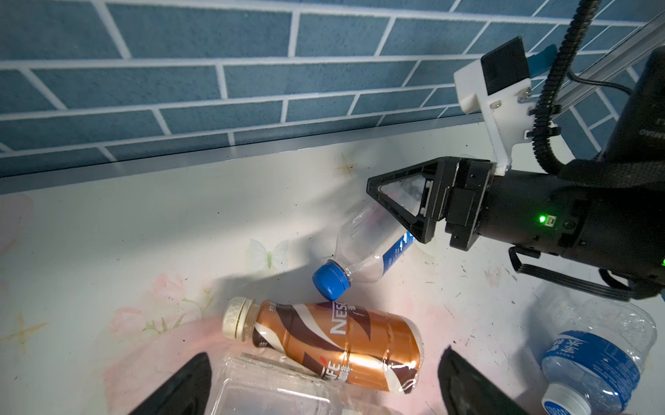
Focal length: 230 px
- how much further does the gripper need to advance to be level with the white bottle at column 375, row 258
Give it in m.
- Approximately 0.127 metres.
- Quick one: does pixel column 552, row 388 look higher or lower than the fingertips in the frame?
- Lower.
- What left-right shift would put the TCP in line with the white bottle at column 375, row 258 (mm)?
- Right: 52 millimetres.
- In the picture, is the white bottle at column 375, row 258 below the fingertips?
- No.
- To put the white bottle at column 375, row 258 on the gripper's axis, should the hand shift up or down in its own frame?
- Down.
